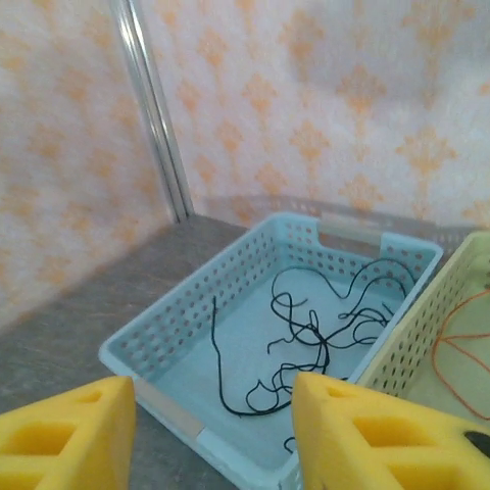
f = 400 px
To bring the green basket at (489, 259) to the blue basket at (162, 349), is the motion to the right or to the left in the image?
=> left
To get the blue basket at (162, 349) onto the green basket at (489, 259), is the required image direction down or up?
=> up
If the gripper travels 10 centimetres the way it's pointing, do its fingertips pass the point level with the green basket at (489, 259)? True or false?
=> false
